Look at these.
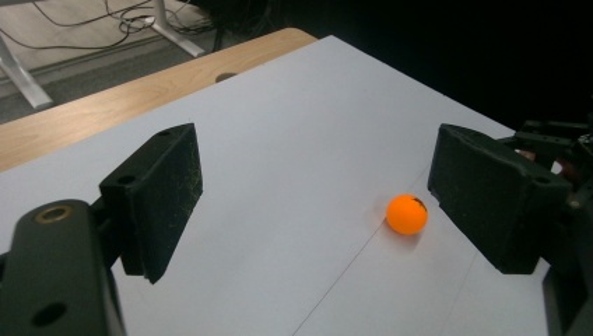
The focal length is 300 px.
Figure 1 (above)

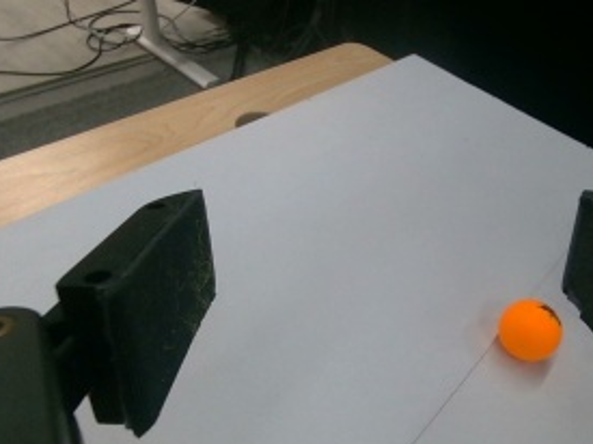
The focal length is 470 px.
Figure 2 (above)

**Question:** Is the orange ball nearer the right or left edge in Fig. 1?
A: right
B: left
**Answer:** A

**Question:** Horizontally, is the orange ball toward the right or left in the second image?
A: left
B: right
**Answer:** B

